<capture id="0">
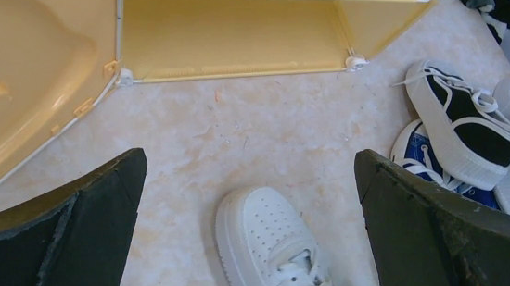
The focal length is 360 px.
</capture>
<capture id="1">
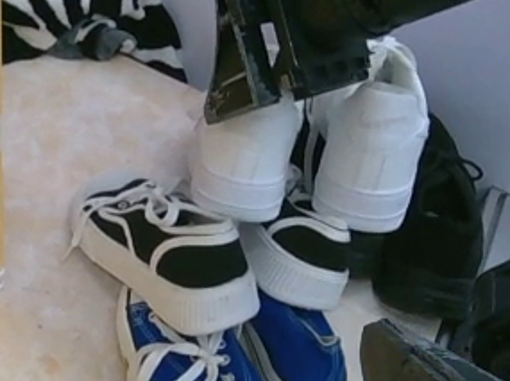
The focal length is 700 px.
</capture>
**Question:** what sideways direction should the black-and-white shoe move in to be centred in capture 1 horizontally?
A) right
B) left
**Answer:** A)

